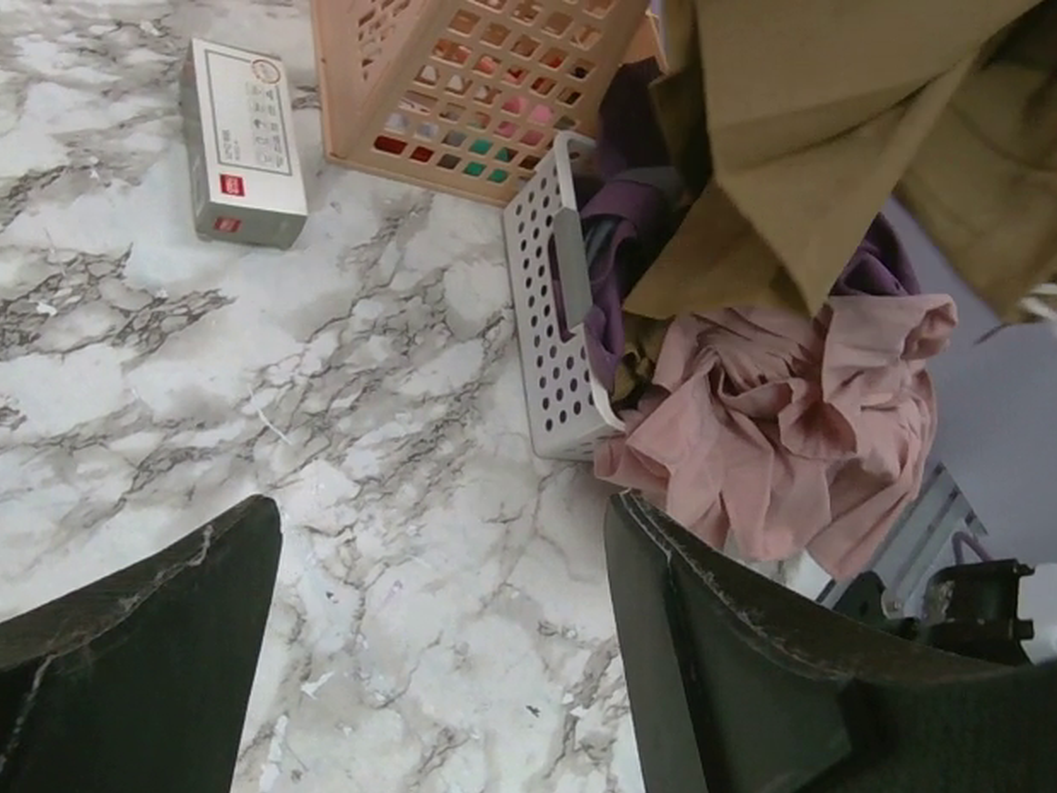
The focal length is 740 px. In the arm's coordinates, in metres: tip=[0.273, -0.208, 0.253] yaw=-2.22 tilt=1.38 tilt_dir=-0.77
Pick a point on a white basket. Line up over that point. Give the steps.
White basket: pixel (567, 400)
Where the gripper would land: (190, 673)
Error right in the picture ~ 0.183 m
Error up in the picture ~ 0.165 m
Picture right, in the arm's axes = (cos(yaw), sin(yaw)) = (cos(-2.22), sin(-2.22)) = (-0.605, -0.797)
Picture up, in the arm's axes = (-sin(yaw), cos(yaw)) = (0.797, -0.605)
Move = error right * picture right + error up * picture up = 0.183 * (-0.605, -0.797) + 0.165 * (0.797, -0.605) = (0.021, -0.246) m
Target = tip + move = (0.273, -0.208) + (0.021, -0.246) = (0.294, -0.454) m
Distance to move = sqrt(0.021**2 + (-0.246)**2) = 0.247 m
Already lined up (within 0.02 m)? 0.247 >= 0.02, so no
